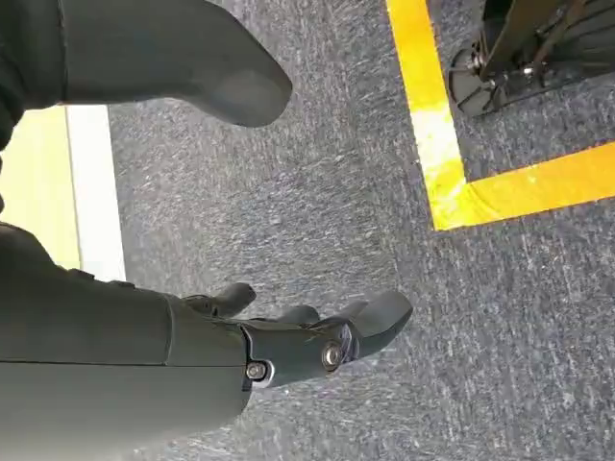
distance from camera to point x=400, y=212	661 millimetres
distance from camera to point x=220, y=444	979 millimetres
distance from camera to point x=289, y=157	800 millimetres
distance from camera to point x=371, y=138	687 millimetres
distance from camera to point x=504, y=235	565 millimetres
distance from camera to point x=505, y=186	561 millimetres
